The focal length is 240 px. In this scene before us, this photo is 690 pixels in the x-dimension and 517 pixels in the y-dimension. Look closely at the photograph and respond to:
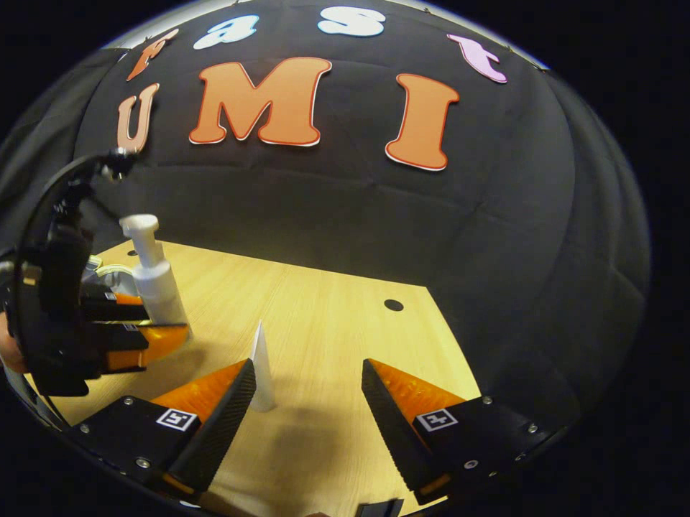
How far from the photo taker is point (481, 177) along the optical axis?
510 millimetres

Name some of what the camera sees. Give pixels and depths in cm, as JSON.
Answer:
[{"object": "table", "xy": [318, 316], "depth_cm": 49.2}]

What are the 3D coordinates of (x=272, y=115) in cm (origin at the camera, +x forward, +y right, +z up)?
(43.5, -15.5, 39.3)

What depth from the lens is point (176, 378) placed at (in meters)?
0.24

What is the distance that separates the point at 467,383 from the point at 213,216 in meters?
0.80

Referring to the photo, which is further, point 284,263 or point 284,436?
point 284,263

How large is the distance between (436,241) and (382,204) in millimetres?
199

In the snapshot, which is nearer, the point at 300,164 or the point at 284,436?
the point at 284,436

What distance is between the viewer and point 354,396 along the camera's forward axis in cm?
31.0

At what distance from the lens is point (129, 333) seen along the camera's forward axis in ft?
0.43

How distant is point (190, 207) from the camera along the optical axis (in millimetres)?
568

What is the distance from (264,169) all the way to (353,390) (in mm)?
578

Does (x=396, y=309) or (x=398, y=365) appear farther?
(x=396, y=309)

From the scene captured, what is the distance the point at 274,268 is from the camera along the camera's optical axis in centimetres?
64.5

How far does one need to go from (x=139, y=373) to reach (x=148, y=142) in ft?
2.39

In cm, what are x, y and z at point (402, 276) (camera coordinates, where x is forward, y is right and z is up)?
(68.9, 17.8, -6.1)

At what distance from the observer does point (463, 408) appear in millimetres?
70

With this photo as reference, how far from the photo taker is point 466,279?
2.236 feet
